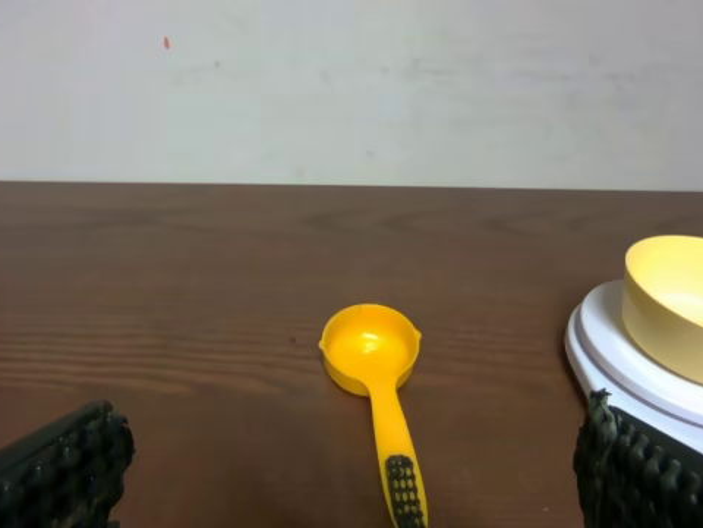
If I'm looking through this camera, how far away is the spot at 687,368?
around 27.3 centimetres
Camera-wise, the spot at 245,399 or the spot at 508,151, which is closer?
the spot at 245,399
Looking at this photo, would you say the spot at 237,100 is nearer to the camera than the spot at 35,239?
no
